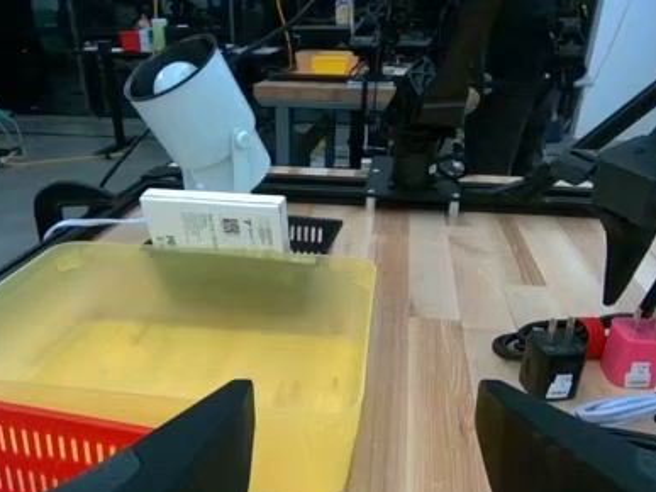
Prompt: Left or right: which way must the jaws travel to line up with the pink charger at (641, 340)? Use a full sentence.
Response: To grasp the pink charger at (641, 340), the jaws have to slide right.

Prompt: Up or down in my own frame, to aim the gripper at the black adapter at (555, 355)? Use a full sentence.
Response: For pointing at the black adapter at (555, 355), the required vertical shift in the gripper's frame is down.

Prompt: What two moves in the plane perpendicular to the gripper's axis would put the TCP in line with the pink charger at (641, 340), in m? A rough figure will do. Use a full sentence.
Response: The alignment correction needed for the pink charger at (641, 340) in the gripper frame is 0.21 meters right and 0.09 meters down.

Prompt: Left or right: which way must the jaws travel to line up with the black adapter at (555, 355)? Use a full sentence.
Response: To grasp the black adapter at (555, 355), the jaws have to slide right.

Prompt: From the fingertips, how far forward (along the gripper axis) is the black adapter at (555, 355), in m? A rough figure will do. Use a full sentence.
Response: The approach-axis offset between the TCP and the black adapter at (555, 355) is 0.23 meters.

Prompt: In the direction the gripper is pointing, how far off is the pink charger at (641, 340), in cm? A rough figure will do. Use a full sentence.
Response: Along where the gripper points, the separation between its tips and the pink charger at (641, 340) is 25 centimeters.

